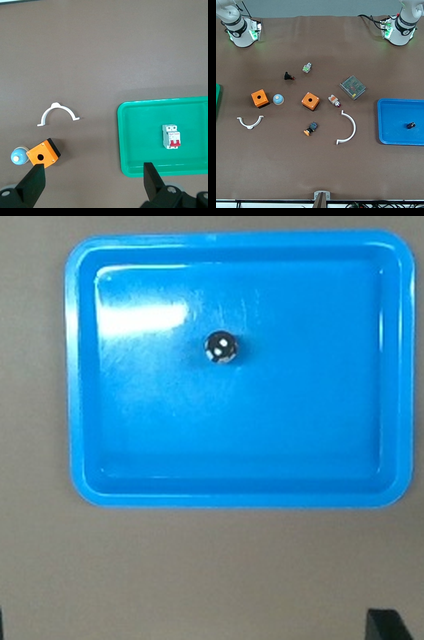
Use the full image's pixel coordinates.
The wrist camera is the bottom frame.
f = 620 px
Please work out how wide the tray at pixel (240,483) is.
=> The physical width of the tray at pixel (240,483) comes out to 33.3 cm.
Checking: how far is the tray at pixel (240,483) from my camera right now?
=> The tray at pixel (240,483) lies at roughly 62.3 cm from the camera.
